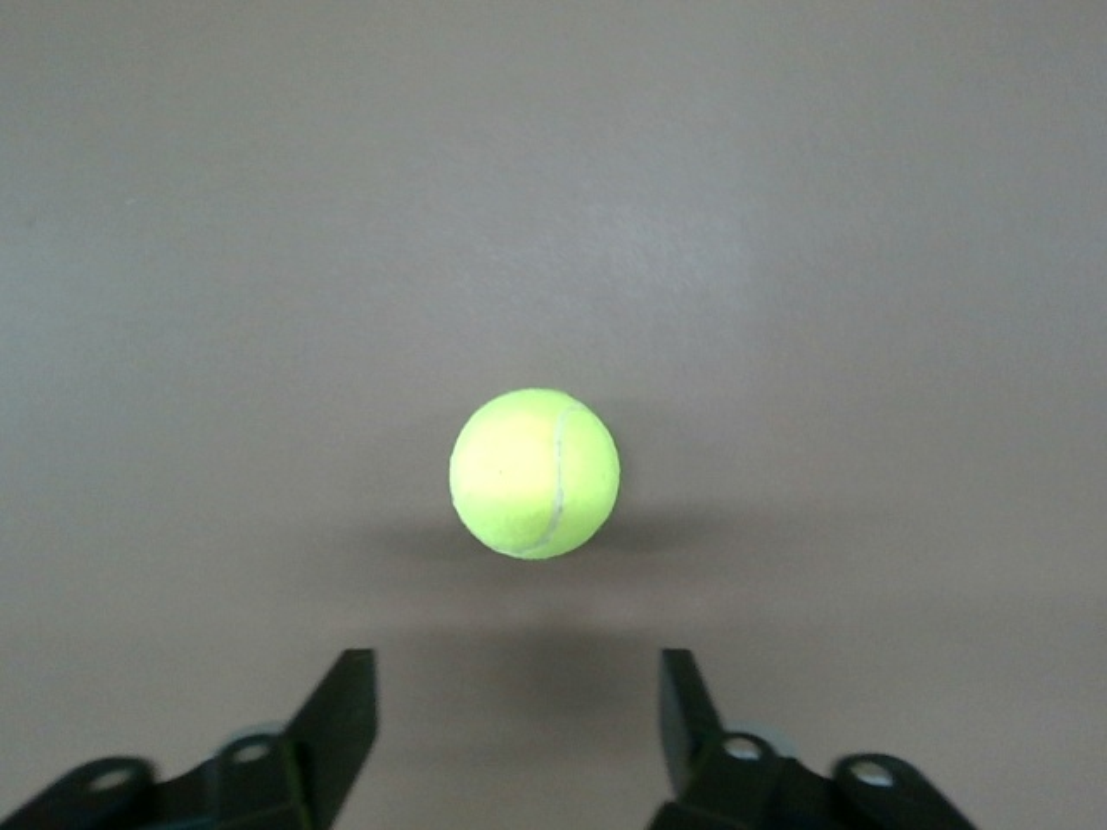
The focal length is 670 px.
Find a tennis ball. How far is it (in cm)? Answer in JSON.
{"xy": [537, 457], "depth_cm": 24.1}
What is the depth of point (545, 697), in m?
0.299
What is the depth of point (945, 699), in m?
0.291
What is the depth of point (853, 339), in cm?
28.6
